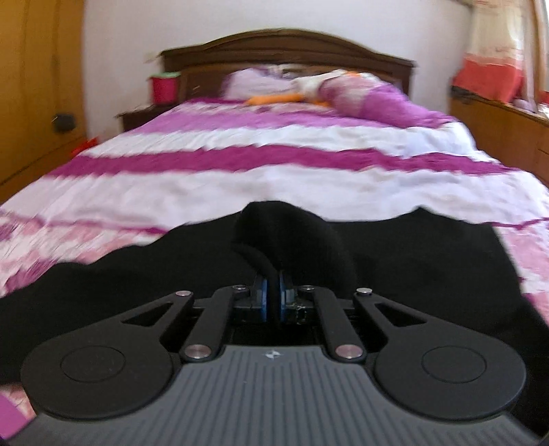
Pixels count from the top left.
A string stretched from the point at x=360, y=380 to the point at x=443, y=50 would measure 2.694 meters.
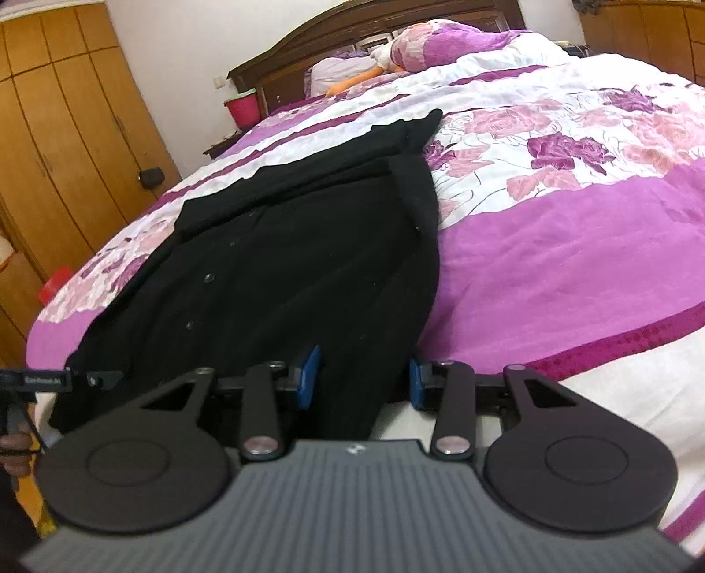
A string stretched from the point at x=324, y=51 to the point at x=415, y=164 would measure 2.116 meters.
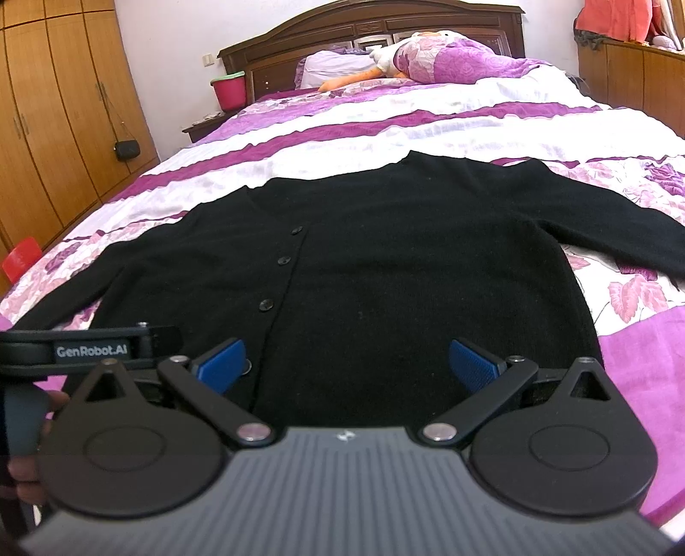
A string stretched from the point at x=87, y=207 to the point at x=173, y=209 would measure 1.902 meters.
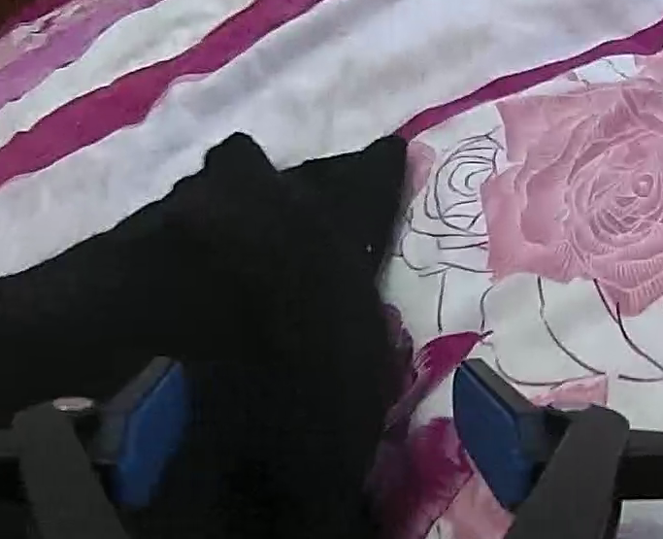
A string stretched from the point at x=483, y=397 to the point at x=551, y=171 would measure 0.139 meters.
